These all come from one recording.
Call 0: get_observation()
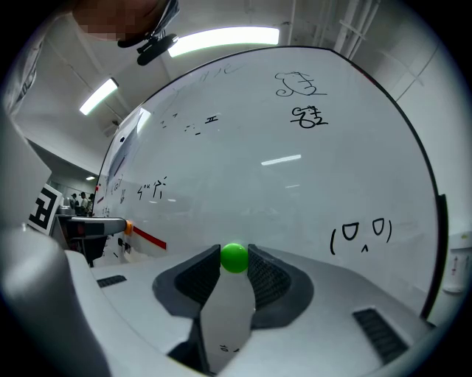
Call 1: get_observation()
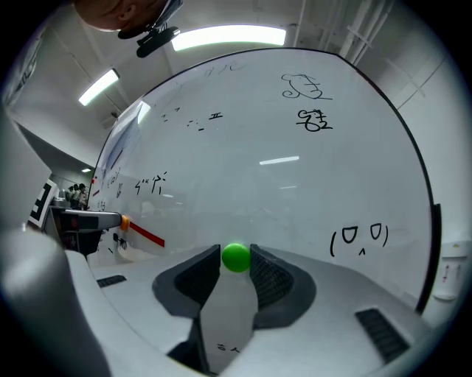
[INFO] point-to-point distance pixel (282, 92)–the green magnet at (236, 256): 9.7in
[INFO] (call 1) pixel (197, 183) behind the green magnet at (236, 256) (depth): 1.3in
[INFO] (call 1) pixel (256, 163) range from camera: 4.9in
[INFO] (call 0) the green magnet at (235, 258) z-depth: 4.1in
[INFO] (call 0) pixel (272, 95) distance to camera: 5.8in
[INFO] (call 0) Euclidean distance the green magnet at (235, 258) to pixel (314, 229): 3.3in
